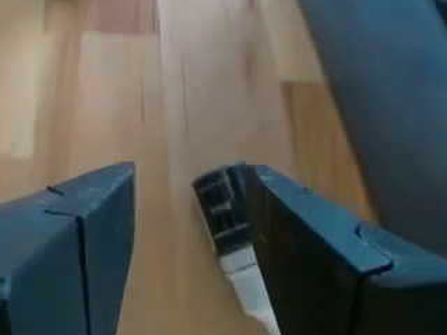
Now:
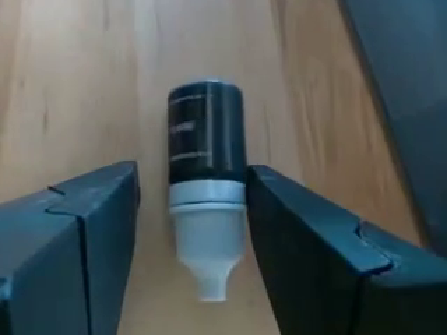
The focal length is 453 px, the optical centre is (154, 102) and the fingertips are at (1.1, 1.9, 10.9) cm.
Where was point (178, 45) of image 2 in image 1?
[203, 132]
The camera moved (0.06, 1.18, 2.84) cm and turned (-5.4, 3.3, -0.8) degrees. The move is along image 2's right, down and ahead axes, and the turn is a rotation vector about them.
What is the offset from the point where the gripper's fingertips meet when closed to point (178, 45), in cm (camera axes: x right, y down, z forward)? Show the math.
In image 1: (203, 132)
Lens distortion: small
Without the rotation = (203, 132) rotated by (5.4, -3.3, 0.8) degrees = (177, 90)
Disparity in y = 90 - 45 = 45 px
Pixels from centre = 90 - 102 = -12 px
Depth = (focal length × move down - pixels from centre × move ahead) / disparity = (453 × 1.18 - (-12) × 2.84) / 45 = (534.54 - (-34.08)) / 45 = 568.62 / 45 = 12.6 cm
Right of the camera = (x - centre x) × depth / focal length = (178 - 154) × 12.6 / 453 = 0.7 cm
Down from the camera = (y - centre y) × depth / focal length = (45 - 102) × 12.6 / 453 = -1.6 cm
From the fingertips = (right, down, depth) - fingertips = (0.7, -1.6, 12.6) - (1.1, 1.9, 10.9) = (-0.4, -3.5, 1.7) cm
Between the fingers? no
